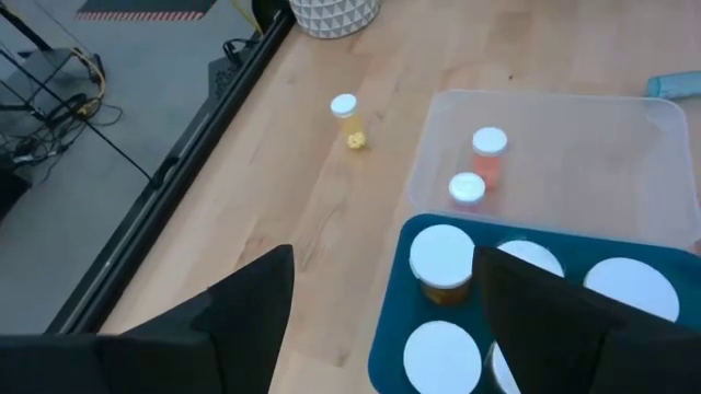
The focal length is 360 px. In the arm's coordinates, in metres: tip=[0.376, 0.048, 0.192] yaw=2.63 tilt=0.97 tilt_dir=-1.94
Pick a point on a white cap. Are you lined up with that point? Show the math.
White cap: at (441, 350)
Going straight down, the gripper lands at: (415, 350)
Gap right in the picture ≈ 0.015 m
Gap up in the picture ≈ -0.001 m
Picture right, in the arm's axes = (cos(yaw), sin(yaw)) = (cos(2.63), sin(2.63)) = (-0.872, 0.490)
Picture up, in the arm's axes = (-sin(yaw), cos(yaw)) = (-0.490, -0.872)
Move = gap right × picture right + gap up × picture up = 0.015 × (-0.872, 0.490) + (-0.001) × (-0.490, -0.872) = (-0.013, 0.008) m
Goal = tip + move = (0.376, 0.048) + (-0.013, 0.008) = (0.363, 0.056) m
Length of the move = √((-0.013)² + 0.008²) = 0.015 m
Lined up (within 0.02 m)? 0.015 < 0.02, so yes
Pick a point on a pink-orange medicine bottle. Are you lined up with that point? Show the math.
Pink-orange medicine bottle: at (490, 140)
Going straight down, the gripper lands at: (415, 350)
Gap right in the picture ≈ 0.075 m
Gap up in the picture ≈ 0.156 m
Picture right, in the arm's axes = (cos(yaw), sin(yaw)) = (cos(2.63), sin(2.63)) = (-0.872, 0.490)
Picture up, in the arm's axes = (-sin(yaw), cos(yaw)) = (-0.490, -0.872)
Move = gap right × picture right + gap up × picture up = 0.075 × (-0.872, 0.490) + 0.156 × (-0.490, -0.872) = (-0.142, -0.099) m
Goal = tip + move = (0.376, 0.048) + (-0.142, -0.099) = (0.234, -0.051) m
Length of the move = √((-0.142)² + (-0.099)²) = 0.173 m
Lined up (within 0.02 m)? 0.173 ≥ 0.02, so no
